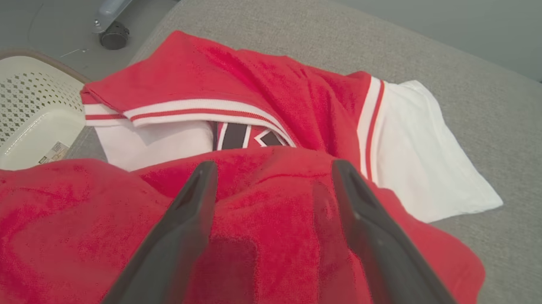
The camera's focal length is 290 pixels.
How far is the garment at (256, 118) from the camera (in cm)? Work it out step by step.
Real span ~ 29.0 cm
Endpoints: (84, 88), (464, 155)
Span in pixels = sqrt((464 - 84)**2 + (155 - 88)**2) = 386 px
Depth = focal length * real span / span in pixels = 290 * 29.0 / 386 = 21.8 cm
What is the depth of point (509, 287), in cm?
19.9
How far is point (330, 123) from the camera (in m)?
0.200
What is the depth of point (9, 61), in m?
0.463
